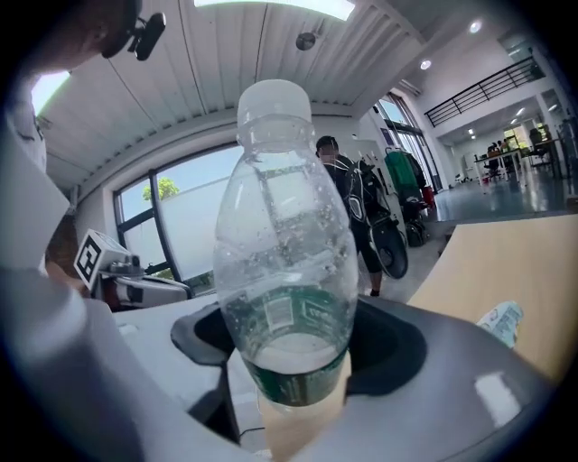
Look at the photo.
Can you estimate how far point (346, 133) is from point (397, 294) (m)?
2.560
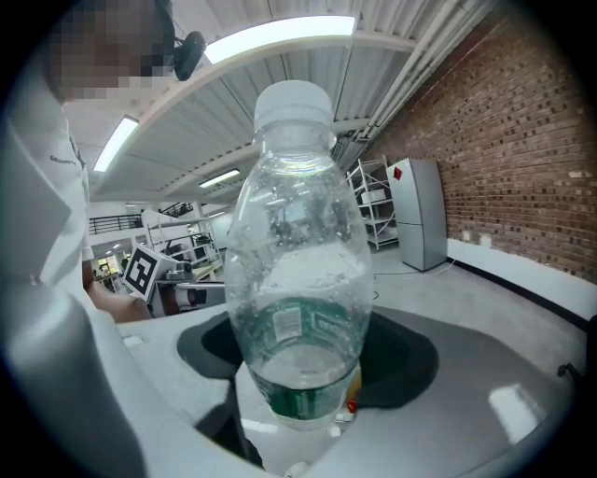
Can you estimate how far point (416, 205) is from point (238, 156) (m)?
3.281
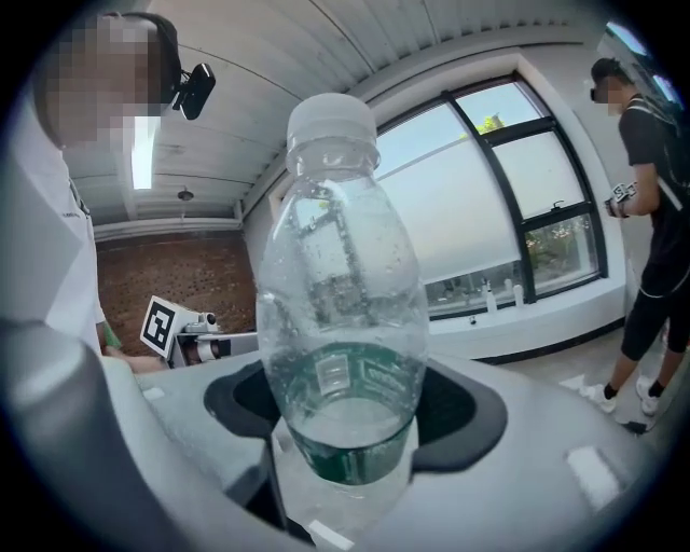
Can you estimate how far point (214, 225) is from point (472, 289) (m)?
3.508
